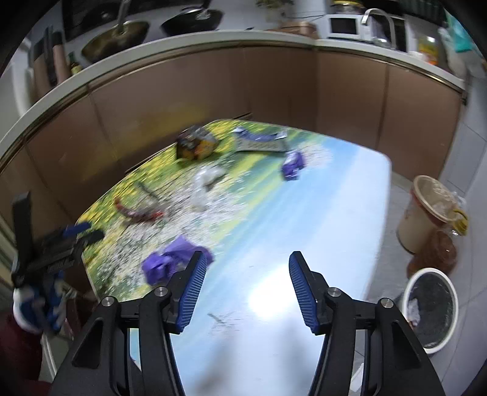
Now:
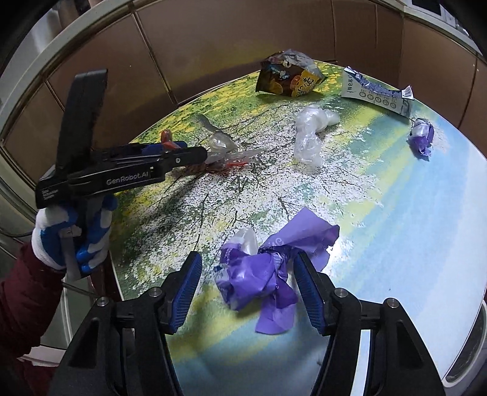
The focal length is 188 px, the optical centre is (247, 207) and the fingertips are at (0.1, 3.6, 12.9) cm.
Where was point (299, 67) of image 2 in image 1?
[197, 139]
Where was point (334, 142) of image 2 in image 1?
[219, 188]
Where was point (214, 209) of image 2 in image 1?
[148, 240]
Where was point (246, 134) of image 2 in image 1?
[167, 193]
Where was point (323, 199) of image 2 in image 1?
[207, 224]
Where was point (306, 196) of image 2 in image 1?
[197, 224]
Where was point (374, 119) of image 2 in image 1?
[256, 162]
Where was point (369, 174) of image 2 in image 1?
[240, 202]
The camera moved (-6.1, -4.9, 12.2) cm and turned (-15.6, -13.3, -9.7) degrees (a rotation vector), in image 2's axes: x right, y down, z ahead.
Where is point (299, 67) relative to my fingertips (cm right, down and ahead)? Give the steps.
Same point in image 1: (197, 139)
Lens distortion: too large to triangulate
Estimated depth ≈ 21.4 cm
Right of the camera ≈ 7.7 cm
Down from the camera ≈ -20.8 cm
From the fingertips = (right, down, depth) − fingertips = (7.7, -20.8, 21.4) − (0.1, 3.6, 12.9) = (7.6, -24.4, 8.5) cm
Between the fingers? no
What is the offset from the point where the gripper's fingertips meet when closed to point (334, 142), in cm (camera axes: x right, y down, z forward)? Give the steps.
Same point in image 1: (219, 188)
Lens distortion: too large to triangulate
Estimated depth ≈ 19.5 cm
Right of the camera ≈ 10.2 cm
Down from the camera ≈ -7.6 cm
From the fingertips = (right, down, depth) − fingertips = (10.2, -7.6, 19.5) − (0.1, 3.6, 12.9) = (10.1, -11.2, 6.6) cm
Between the fingers? no
